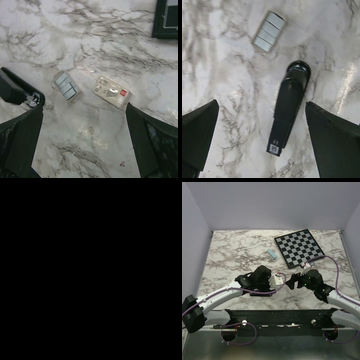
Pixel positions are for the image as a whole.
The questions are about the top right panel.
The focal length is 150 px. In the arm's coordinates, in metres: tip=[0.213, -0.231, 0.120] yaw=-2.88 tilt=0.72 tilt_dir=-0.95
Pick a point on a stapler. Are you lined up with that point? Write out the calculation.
Stapler: pixel (288, 107)
Going straight down, the gripper lands at: (283, 84)
Gap right in the image ≈ 0.020 m
Gap up in the image ≈ -0.015 m
Image right, in the arm's axes = (cos(yaw), sin(yaw)) = (cos(-2.88), sin(-2.88)) = (-0.966, -0.259)
Image up, in the arm's axes = (-sin(yaw), cos(yaw)) = (0.259, -0.966)
Move = gap right × image right + gap up × image up = 0.020 × (-0.966, -0.259) + (-0.015) × (0.259, -0.966) = (-0.023, 0.009) m
Target = tip + move = (0.213, -0.231) + (-0.023, 0.009) = (0.190, -0.222) m
Distance to move = √((-0.023)² + 0.009²) = 0.025 m
Lined up (within 0.02 m)? 0.025 ≥ 0.02, so no
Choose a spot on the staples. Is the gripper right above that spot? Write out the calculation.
Staples: pixel (267, 32)
Going straight down, the gripper lands at: (283, 84)
Gap right in the image ≈ -0.021 m
Gap up in the image ≈ 0.079 m
Image right, in the arm's axes = (cos(yaw), sin(yaw)) = (cos(-2.88), sin(-2.88)) = (-0.966, -0.259)
Image up, in the arm's axes = (-sin(yaw), cos(yaw)) = (0.259, -0.966)
Move = gap right × image right + gap up × image up = -0.021 × (-0.966, -0.259) + 0.079 × (0.259, -0.966) = (0.041, -0.071) m
Target = tip + move = (0.213, -0.231) + (0.041, -0.071) = (0.254, -0.302) m
Distance to move = √(0.041² + (-0.071)²) = 0.082 m
Lined up (within 0.02 m)? 0.082 ≥ 0.02, so no
